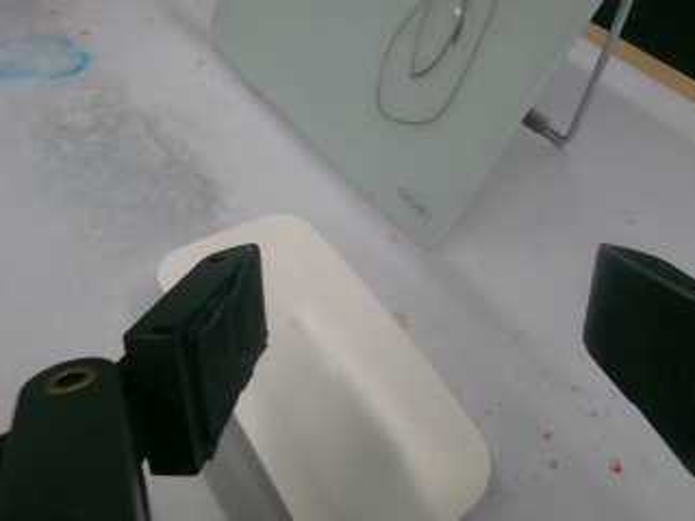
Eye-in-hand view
(1) Which of point (596, 437) and point (155, 185) is at the greater distance from the camera? Format: JSON
Solution: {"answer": "point (155, 185)"}
(2) Which of point (574, 404) and point (226, 341) is at the greater distance from the camera? Format: JSON
Solution: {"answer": "point (574, 404)"}
(3) Which of point (29, 94) and point (494, 298) is at the greater distance from the camera? Format: JSON
Solution: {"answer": "point (29, 94)"}
